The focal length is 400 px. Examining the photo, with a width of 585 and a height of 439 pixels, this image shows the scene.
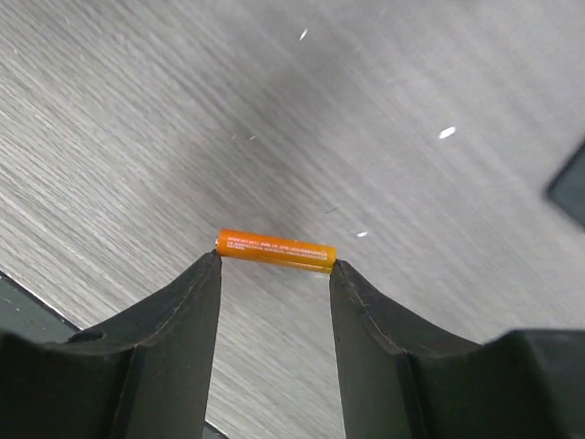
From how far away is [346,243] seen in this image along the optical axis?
194 mm

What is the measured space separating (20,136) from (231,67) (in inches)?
3.74

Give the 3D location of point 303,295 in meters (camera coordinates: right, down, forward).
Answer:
(0.005, 0.037, 0.197)

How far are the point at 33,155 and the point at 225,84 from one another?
8.9 centimetres

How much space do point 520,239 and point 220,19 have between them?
0.178 meters

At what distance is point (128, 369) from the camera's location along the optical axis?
0.193 feet

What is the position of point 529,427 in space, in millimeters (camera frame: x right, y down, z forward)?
(22, 19, 37)

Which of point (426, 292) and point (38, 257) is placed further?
point (426, 292)

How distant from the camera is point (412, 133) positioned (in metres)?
0.185

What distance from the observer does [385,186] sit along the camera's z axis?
18.9 centimetres

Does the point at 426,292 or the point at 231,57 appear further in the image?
the point at 426,292

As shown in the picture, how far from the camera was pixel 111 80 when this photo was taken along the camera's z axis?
0.543 feet

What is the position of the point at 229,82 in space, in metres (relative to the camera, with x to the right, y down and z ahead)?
(-0.028, -0.059, 0.171)

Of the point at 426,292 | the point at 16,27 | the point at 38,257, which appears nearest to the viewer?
the point at 16,27

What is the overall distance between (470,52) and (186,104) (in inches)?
5.09

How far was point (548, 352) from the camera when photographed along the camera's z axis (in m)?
0.034

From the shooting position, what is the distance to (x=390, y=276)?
20.0 centimetres

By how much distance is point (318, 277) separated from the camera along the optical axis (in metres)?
0.196

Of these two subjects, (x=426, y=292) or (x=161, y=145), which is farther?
(x=426, y=292)

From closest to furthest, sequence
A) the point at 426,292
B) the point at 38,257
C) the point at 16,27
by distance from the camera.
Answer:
the point at 16,27
the point at 38,257
the point at 426,292

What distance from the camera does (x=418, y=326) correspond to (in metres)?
0.084

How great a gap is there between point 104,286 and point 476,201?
0.184 meters

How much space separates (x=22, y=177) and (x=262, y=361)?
141mm
